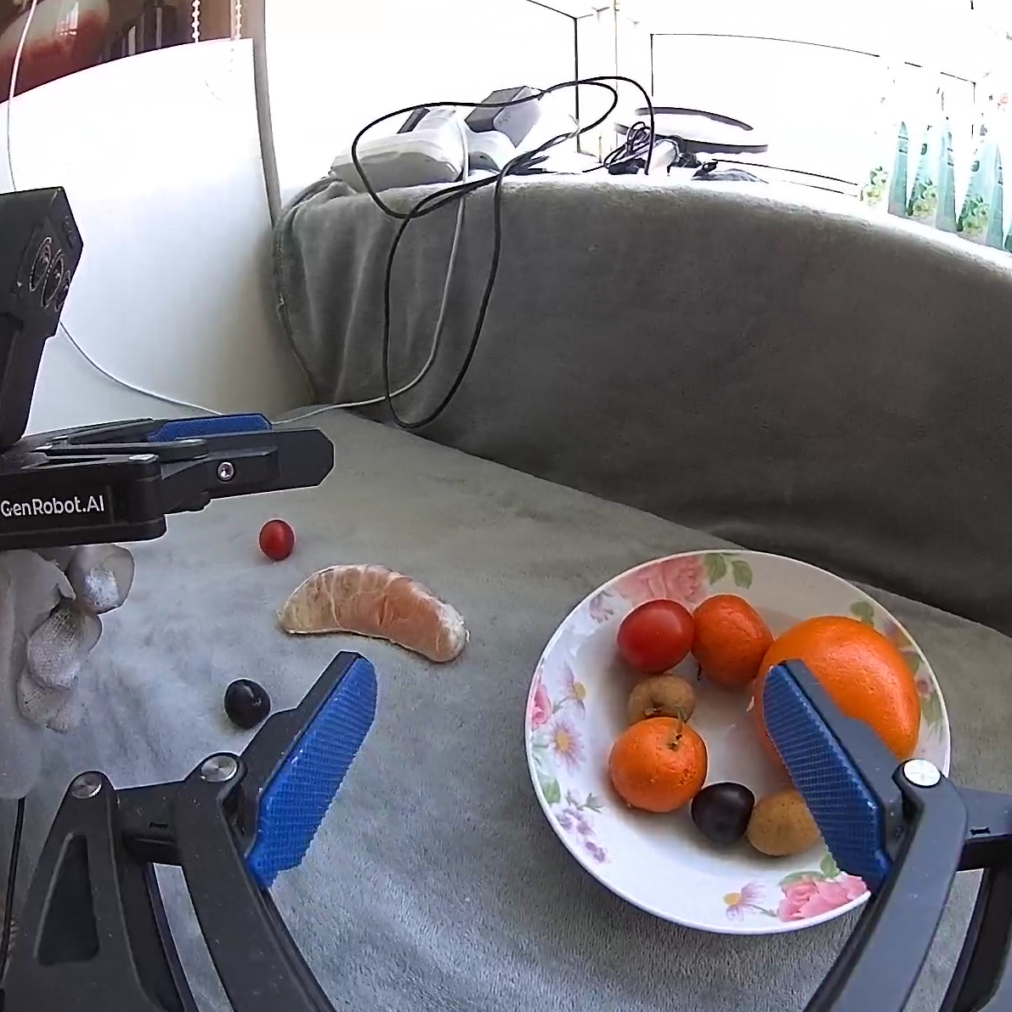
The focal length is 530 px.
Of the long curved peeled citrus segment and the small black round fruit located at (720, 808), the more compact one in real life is the small black round fruit.
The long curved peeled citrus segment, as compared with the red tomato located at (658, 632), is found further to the left in the image.
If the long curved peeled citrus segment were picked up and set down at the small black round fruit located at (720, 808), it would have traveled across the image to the right.
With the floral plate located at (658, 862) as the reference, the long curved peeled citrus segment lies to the left in the picture.
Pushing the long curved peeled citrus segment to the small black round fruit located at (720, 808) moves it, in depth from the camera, closer
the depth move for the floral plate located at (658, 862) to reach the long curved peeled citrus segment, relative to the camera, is farther
